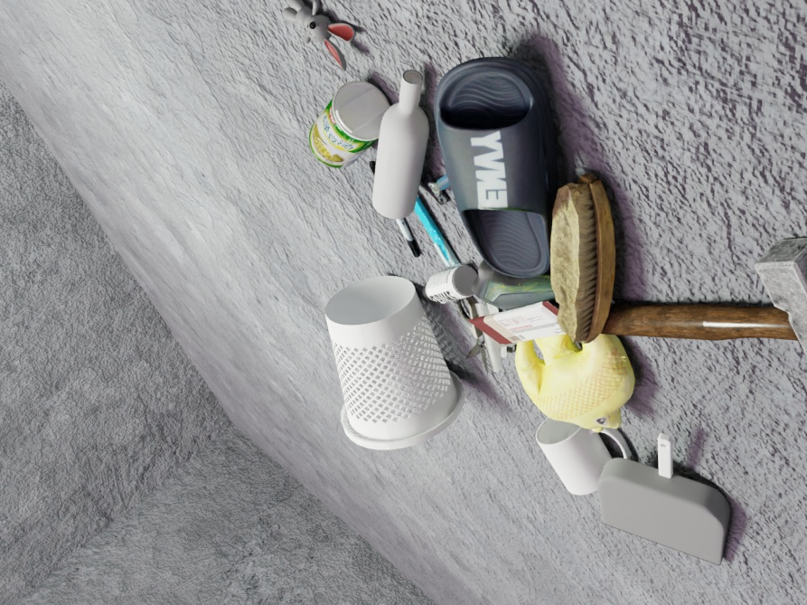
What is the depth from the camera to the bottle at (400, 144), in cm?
91.0
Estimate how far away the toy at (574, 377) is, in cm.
96.0
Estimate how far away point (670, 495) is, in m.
0.990
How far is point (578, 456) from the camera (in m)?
1.050
